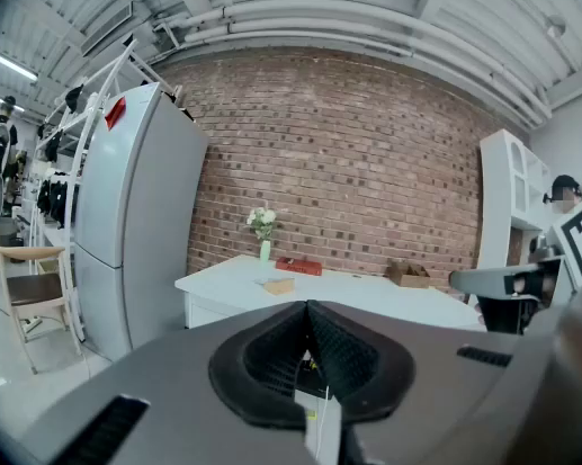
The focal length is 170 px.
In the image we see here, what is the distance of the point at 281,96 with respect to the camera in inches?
40.19

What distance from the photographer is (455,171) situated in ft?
2.94

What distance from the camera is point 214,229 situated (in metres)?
1.11

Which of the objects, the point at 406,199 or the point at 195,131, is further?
the point at 406,199

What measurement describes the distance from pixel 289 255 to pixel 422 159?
1.14 meters

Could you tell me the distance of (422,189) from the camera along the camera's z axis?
93.9 centimetres

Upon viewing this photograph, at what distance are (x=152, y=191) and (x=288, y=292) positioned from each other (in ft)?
2.59

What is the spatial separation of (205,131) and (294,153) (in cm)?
72.1

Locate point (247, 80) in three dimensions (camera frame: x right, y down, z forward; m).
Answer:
(-0.375, -1.197, 1.045)

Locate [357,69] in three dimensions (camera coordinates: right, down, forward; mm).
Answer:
(504, -1300, 944)

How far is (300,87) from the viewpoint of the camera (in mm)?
1003

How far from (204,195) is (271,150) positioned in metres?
0.56

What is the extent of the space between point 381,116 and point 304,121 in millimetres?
555

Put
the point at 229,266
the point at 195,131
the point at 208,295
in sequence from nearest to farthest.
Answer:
the point at 208,295 < the point at 229,266 < the point at 195,131

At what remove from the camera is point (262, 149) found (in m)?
1.05

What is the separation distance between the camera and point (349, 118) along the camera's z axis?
3.204 ft

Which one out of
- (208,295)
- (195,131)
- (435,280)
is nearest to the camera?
(208,295)

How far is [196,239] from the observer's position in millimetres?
1124

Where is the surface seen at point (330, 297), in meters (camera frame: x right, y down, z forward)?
(0.145, 0.248, 0.607)

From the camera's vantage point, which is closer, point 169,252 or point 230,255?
point 169,252

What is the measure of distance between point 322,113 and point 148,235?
1.28 meters

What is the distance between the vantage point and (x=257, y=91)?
3.410 ft

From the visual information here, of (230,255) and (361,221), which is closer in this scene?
(361,221)
